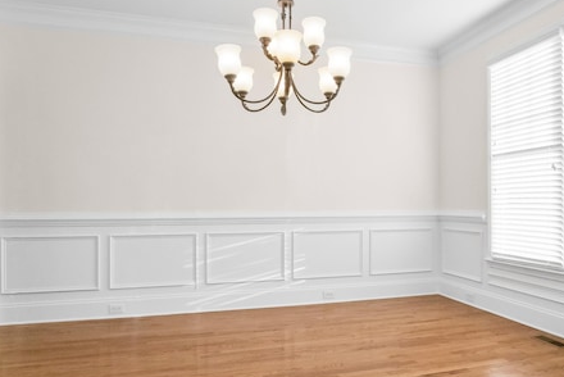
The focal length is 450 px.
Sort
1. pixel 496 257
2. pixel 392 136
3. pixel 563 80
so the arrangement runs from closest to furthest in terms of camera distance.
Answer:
pixel 563 80
pixel 496 257
pixel 392 136

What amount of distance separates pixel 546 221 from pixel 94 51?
15.0ft

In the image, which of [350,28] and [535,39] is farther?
[350,28]

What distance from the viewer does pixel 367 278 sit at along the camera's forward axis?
206 inches

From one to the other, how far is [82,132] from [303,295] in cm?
283

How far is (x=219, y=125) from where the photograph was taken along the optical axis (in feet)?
16.2

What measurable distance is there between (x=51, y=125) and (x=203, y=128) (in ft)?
4.66

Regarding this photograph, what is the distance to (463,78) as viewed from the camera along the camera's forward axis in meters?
5.08

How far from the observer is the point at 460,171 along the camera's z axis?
16.7 feet

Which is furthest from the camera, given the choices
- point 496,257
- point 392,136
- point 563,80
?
point 392,136

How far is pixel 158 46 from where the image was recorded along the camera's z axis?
190 inches

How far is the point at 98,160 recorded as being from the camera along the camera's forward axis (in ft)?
15.2

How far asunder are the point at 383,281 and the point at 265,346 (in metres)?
2.21

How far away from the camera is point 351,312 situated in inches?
181

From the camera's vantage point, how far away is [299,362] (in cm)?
316

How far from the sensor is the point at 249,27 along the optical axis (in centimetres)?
492

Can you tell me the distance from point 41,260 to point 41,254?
0.20ft

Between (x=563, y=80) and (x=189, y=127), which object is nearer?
(x=563, y=80)

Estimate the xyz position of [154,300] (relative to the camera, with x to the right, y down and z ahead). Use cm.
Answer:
(-130, 115, 467)

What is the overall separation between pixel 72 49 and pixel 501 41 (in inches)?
167

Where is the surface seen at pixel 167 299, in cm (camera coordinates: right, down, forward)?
(-117, 115, 470)

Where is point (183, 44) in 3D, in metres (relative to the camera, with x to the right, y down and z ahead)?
(-1.01, -1.49, 4.89)

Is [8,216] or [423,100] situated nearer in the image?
[8,216]
